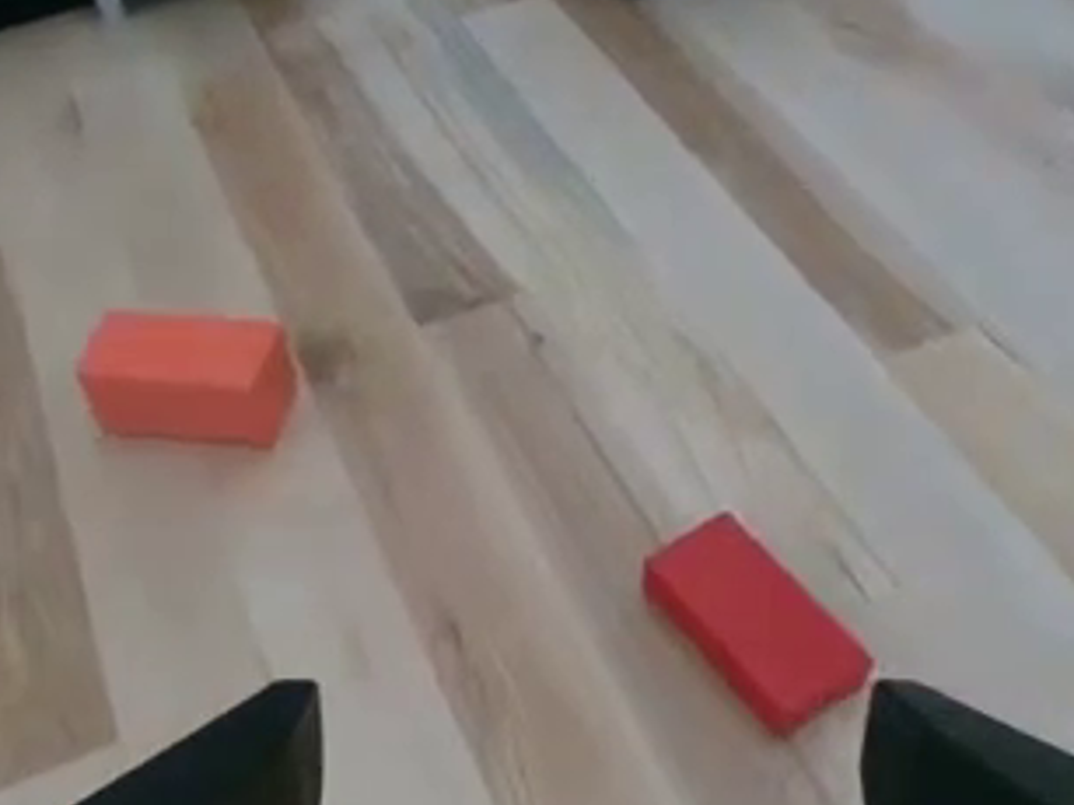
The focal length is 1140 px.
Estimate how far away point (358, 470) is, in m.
0.367
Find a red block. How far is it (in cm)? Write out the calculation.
Pixel: (785, 656)
Edges: (673, 543), (831, 702)
Size in pixels = √((831 − 673)² + (702 − 543)²) = 224 px
True size ≈ 6.1 cm
Distance = focal length × true size ÷ size in pixels = 1140 × 6.1 ÷ 224 = 31.0 cm
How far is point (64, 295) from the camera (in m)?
0.430
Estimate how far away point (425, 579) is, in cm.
34.0
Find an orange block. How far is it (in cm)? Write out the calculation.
Pixel: (187, 372)
Edges: (78, 369), (291, 385)
Size in pixels = √((291 − 78)² + (385 − 369)²) = 214 px
True size ≈ 6.7 cm
Distance = focal length × true size ÷ size in pixels = 1140 × 6.7 ÷ 214 = 35.7 cm
